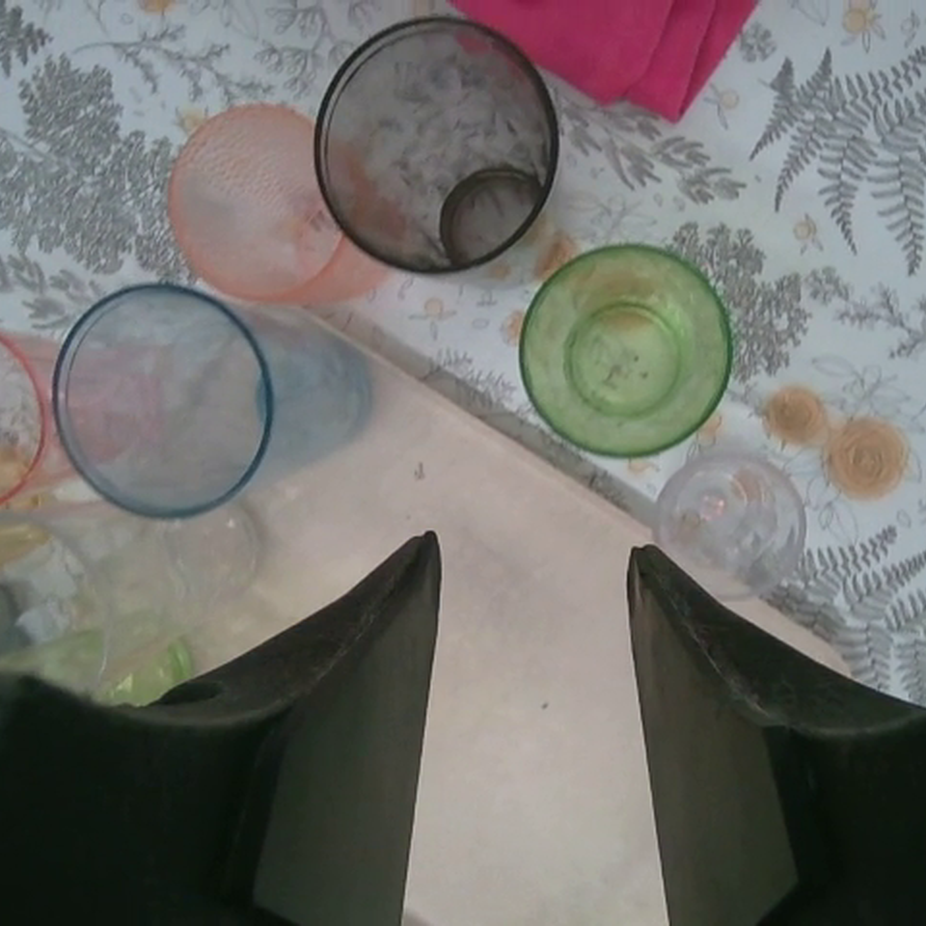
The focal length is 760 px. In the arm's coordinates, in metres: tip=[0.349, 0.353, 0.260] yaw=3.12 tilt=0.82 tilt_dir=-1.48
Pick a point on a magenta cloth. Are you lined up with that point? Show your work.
Magenta cloth: at (651, 53)
Going straight down, the gripper lands at: (597, 469)
Gap right in the picture ~ 0.026 m
Gap up in the picture ~ 0.195 m
Picture right, in the arm's axes = (cos(yaw), sin(yaw)) = (cos(3.12), sin(3.12)) = (-1.000, 0.022)
Picture up, in the arm's axes = (-sin(yaw), cos(yaw)) = (-0.022, -1.000)
Move = gap right * picture right + gap up * picture up = 0.026 * (-1.000, 0.022) + 0.195 * (-0.022, -1.000) = (-0.030, -0.194) m
New position = tip + move = (0.349, 0.353) + (-0.030, -0.194) = (0.319, 0.159) m
Length of the move = sqrt((-0.030)**2 + (-0.194)**2) = 0.196 m
Lined up (within 0.02 m)? 0.196 >= 0.02, so no
